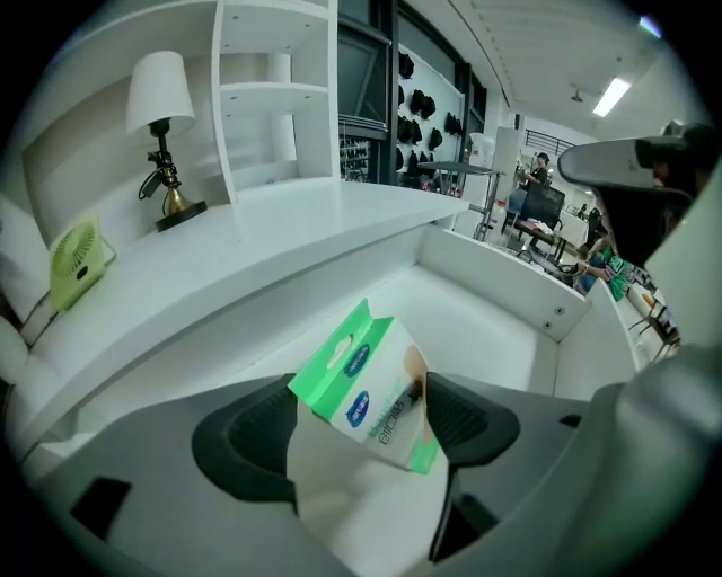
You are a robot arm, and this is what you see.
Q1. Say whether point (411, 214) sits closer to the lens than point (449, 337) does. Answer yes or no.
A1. yes

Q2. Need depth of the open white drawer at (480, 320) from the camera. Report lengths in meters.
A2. 0.22 metres

